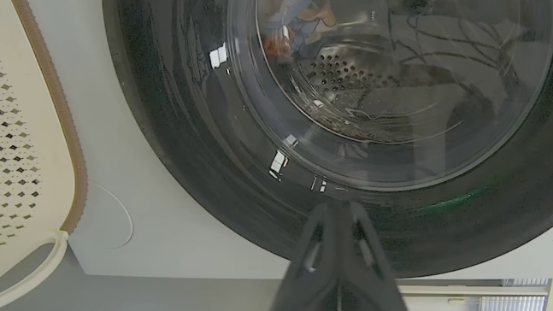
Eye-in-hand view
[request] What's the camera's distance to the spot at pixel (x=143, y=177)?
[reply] 488mm.
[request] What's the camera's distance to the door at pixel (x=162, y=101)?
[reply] 381mm.
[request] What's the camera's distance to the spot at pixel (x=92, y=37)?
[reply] 416mm.
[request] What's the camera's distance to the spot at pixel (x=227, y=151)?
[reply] 399mm.
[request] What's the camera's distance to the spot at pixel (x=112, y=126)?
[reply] 463mm.
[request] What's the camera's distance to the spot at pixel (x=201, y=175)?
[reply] 409mm.
